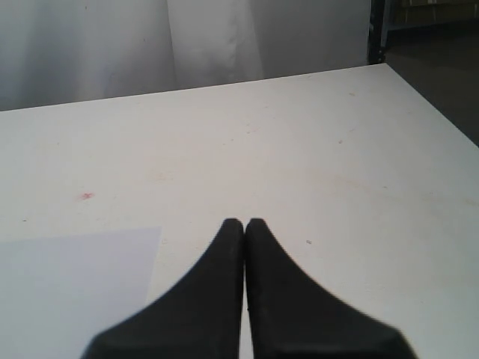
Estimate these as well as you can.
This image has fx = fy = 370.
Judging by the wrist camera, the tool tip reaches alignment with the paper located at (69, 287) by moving down.
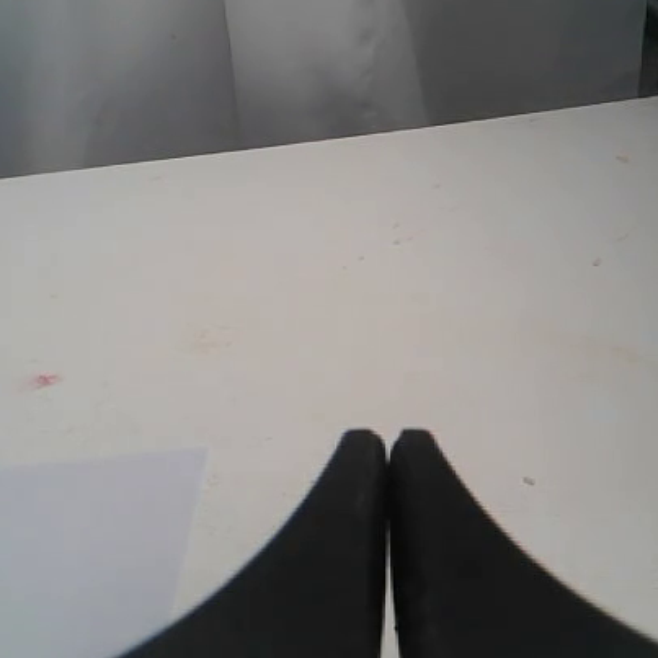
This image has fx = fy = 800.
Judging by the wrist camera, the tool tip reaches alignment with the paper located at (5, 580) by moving down.
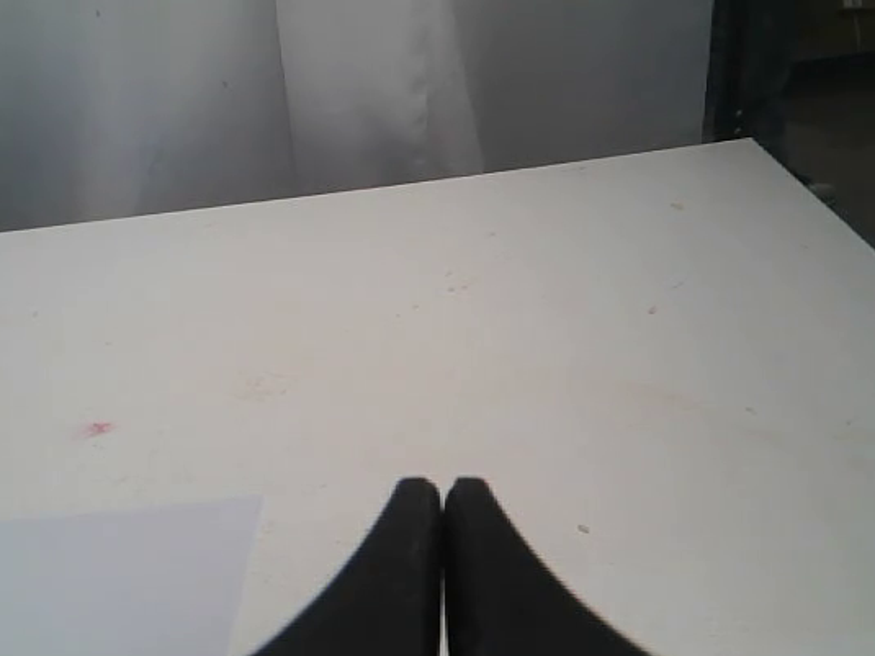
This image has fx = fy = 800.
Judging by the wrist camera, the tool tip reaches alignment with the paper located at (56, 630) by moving down.
